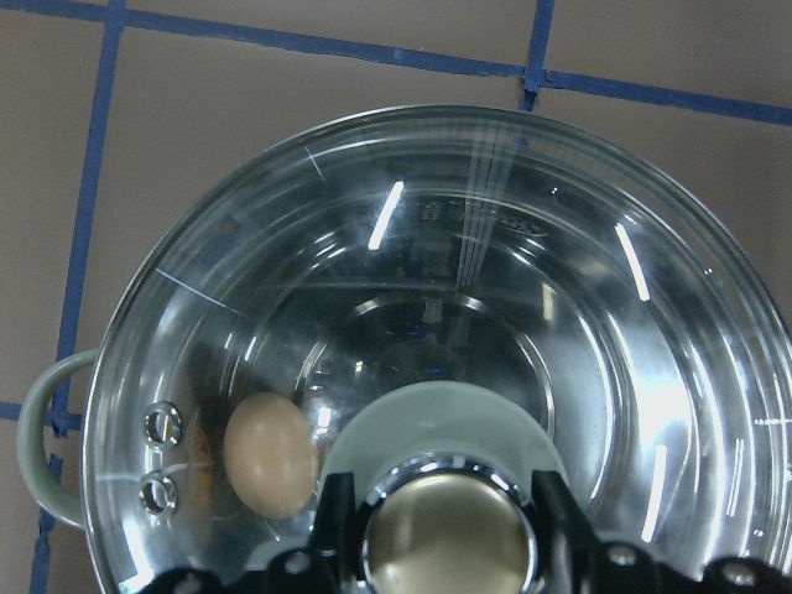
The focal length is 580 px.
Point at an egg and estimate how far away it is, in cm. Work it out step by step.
Pixel: (270, 457)
Opposite edges: (271, 392), (271, 517)
Size in the image = 517 - 392 = 125 px
True size ≈ 5.1 cm
Depth = focal length × true size / size in the image = 580 × 5.1 / 125 = 23.7 cm
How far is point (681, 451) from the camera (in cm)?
21.5
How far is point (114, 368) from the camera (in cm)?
19.6
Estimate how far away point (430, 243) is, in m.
0.23
